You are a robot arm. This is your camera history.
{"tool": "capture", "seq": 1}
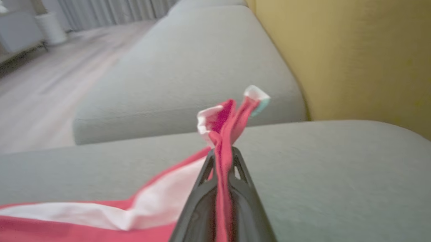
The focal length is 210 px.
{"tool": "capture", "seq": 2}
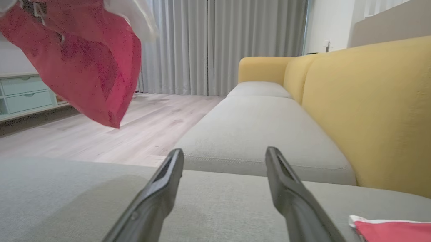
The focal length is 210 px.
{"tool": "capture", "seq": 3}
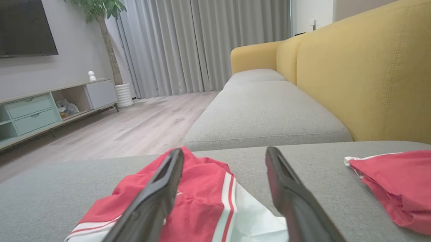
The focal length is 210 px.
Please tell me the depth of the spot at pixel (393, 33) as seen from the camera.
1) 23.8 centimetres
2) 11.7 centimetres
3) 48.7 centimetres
3)
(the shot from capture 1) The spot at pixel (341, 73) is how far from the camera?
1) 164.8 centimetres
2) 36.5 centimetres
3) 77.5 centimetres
2)
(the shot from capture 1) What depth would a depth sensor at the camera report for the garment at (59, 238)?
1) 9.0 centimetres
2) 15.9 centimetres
2)
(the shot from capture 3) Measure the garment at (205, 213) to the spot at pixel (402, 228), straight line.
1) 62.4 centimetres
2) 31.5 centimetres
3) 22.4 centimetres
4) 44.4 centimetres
3)
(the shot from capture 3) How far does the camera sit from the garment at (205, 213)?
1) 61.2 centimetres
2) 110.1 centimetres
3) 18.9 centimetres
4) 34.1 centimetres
3)
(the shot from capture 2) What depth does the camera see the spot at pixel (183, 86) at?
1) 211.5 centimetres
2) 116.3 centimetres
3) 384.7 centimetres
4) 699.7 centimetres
3)
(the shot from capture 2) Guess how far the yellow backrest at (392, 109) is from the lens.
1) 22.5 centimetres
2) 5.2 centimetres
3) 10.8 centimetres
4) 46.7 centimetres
4)
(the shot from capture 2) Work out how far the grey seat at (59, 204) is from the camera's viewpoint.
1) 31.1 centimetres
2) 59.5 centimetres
1)
